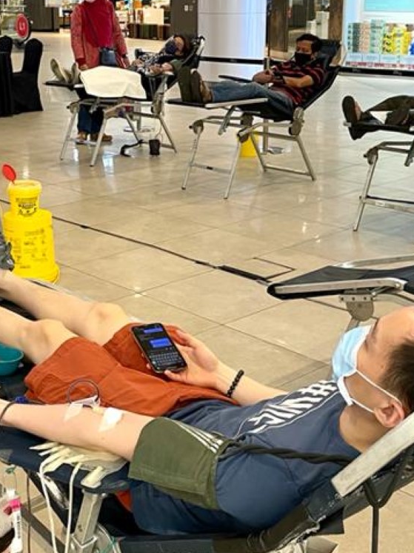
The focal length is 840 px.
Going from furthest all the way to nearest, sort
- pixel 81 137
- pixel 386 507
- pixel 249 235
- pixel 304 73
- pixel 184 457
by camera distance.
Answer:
pixel 81 137 → pixel 304 73 → pixel 249 235 → pixel 386 507 → pixel 184 457

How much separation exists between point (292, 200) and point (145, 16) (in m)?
20.3

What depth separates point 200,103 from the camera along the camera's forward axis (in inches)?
239

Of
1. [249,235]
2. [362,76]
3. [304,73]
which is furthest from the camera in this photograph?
[362,76]

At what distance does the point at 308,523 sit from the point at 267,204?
4.52 m

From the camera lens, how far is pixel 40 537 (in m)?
1.90

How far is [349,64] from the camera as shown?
46.6ft

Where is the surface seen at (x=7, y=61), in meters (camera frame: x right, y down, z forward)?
(-2.38, -2.56, 9.70)

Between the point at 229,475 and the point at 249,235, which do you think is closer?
the point at 229,475

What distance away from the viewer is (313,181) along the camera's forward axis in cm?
652

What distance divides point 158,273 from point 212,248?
0.55m

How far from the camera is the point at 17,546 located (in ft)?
5.41

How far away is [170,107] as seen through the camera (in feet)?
34.8

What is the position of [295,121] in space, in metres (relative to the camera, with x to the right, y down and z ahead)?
(0.65, -1.13, 6.11)

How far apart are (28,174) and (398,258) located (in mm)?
4183

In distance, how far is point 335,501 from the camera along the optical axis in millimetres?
1399

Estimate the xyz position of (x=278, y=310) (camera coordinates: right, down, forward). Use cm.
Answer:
(32, 15, 396)

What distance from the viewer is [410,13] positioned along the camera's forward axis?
43.1 feet

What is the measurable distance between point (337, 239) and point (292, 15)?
12.4m

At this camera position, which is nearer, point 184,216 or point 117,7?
point 184,216

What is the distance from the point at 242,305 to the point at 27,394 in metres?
2.11

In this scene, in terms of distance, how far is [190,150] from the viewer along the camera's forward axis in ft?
25.5
